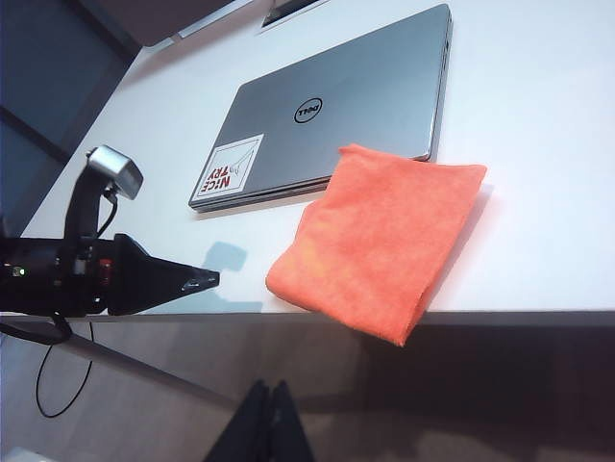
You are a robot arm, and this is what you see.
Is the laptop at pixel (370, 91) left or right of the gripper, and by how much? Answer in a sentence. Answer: The TCP must translate sideways to align with the laptop at pixel (370, 91), by 6.3cm to the right.
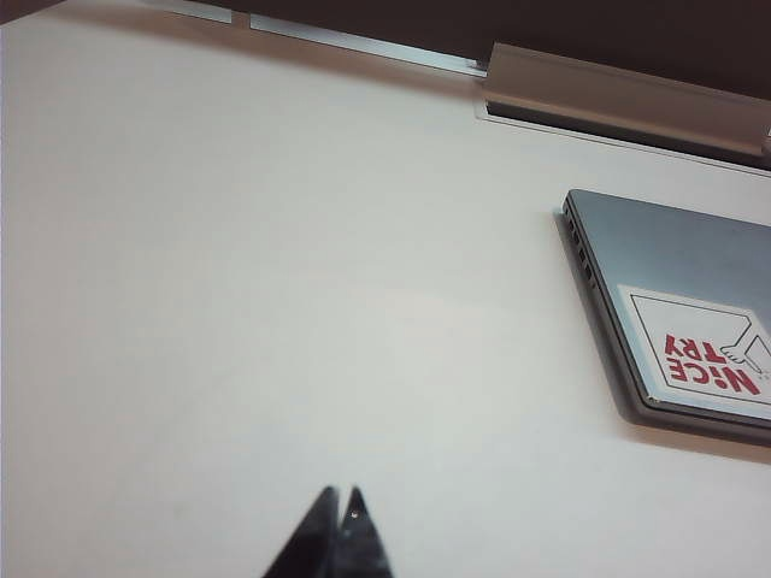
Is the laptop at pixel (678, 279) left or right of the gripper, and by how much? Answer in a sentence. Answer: The TCP must translate sideways to align with the laptop at pixel (678, 279), by 19.8cm to the right.
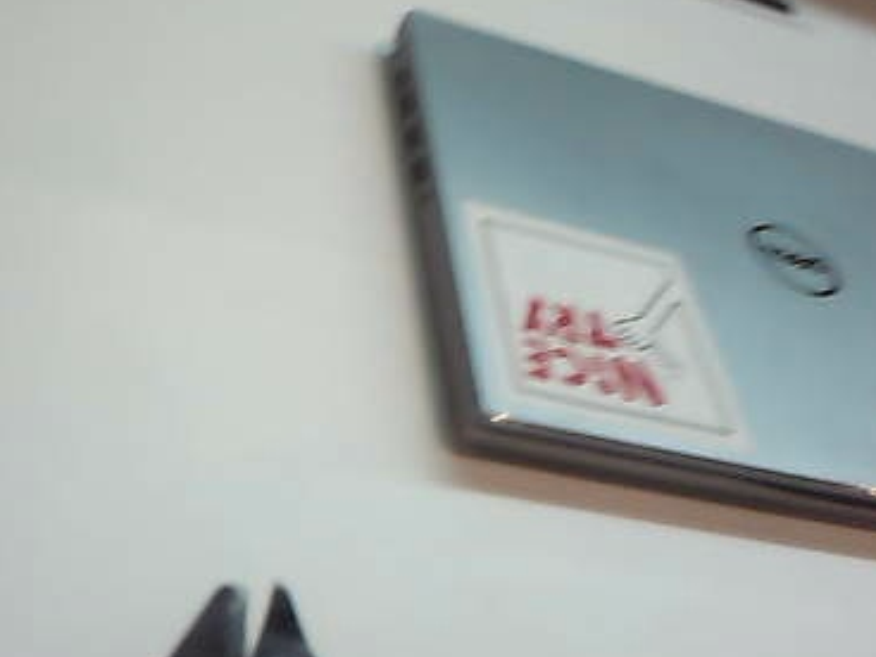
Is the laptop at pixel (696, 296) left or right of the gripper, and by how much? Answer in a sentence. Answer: The TCP must translate sideways to align with the laptop at pixel (696, 296), by 13.1cm to the right.
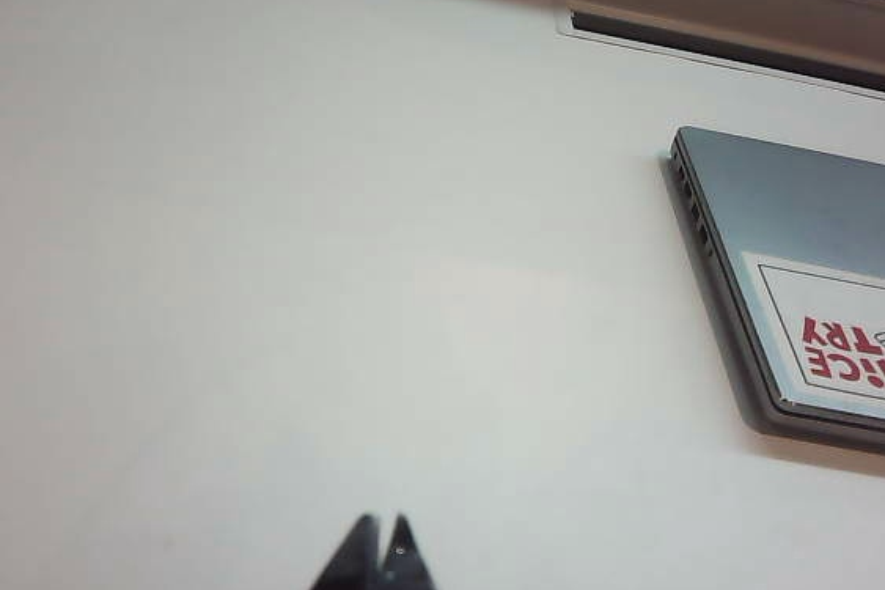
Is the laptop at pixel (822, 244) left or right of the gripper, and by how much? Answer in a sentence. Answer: The TCP must translate sideways to align with the laptop at pixel (822, 244), by 19.8cm to the right.
